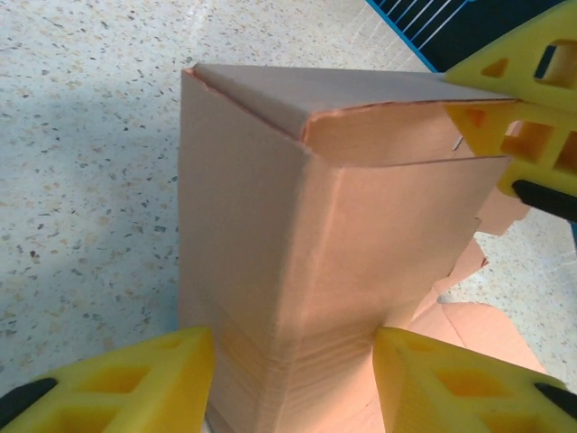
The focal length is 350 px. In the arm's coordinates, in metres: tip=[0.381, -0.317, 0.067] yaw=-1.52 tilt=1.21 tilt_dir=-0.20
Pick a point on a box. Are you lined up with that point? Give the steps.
Box: at (297, 225)
Spot straight below the gripper: (293, 345)
Error right in the picture ≈ -0.025 m
Error up in the picture ≈ 0.004 m
Picture right, in the arm's axes = (cos(yaw), sin(yaw)) = (cos(-1.52), sin(-1.52)) = (0.051, -0.999)
Picture up, in the arm's axes = (-sin(yaw), cos(yaw)) = (0.999, 0.051)
Move = error right × picture right + error up × picture up = -0.025 × (0.051, -0.999) + 0.004 × (0.999, 0.051) = (0.003, 0.025) m
Goal = tip + move = (0.381, -0.317) + (0.003, 0.025) = (0.384, -0.292) m
Distance to move = √(0.003² + 0.025²) = 0.025 m
Lined up (within 0.02 m)? 0.025 ≥ 0.02, so no
